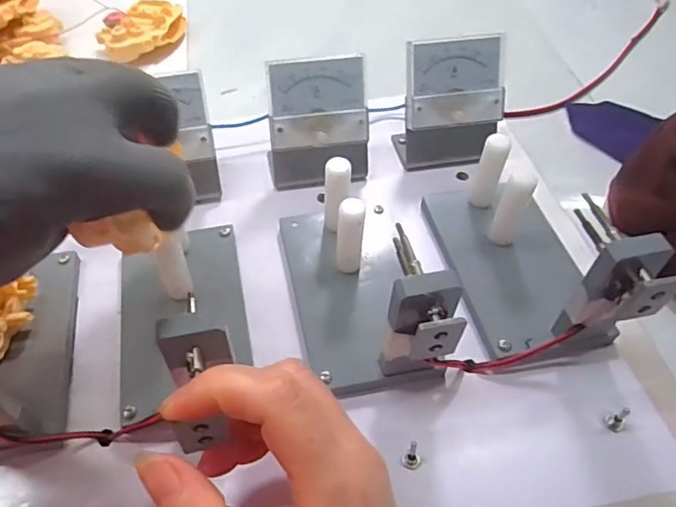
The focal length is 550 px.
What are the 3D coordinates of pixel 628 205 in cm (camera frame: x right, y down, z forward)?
(22.9, -3.8, 45.1)

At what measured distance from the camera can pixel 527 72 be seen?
1.928 ft

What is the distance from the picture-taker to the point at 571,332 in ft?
0.953

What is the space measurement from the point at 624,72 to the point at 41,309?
58.8cm

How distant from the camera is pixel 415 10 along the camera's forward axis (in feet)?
2.217

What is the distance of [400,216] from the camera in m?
0.363

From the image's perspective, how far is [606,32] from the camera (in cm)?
63.6

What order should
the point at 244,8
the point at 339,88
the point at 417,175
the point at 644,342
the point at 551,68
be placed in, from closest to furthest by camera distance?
1. the point at 644,342
2. the point at 339,88
3. the point at 417,175
4. the point at 551,68
5. the point at 244,8

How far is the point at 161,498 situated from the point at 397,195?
25.5cm

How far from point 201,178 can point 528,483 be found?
0.257 metres

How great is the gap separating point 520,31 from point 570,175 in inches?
8.76

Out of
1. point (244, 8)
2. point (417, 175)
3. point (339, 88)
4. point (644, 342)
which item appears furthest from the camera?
point (244, 8)

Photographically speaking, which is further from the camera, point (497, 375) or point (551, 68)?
point (551, 68)

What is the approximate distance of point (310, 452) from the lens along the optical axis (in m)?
0.182

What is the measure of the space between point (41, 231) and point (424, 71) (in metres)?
0.270

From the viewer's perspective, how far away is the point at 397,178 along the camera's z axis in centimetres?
39.0

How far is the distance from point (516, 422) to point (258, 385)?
0.527 feet

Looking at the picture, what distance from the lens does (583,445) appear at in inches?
11.02

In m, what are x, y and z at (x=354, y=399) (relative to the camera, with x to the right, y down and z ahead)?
(0.008, 0.075, 0.284)

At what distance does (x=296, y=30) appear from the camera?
0.651 m

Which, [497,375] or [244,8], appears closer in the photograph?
[497,375]

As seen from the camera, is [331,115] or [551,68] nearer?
[331,115]

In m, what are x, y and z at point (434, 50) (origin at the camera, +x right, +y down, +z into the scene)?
(0.061, -0.130, 0.355)
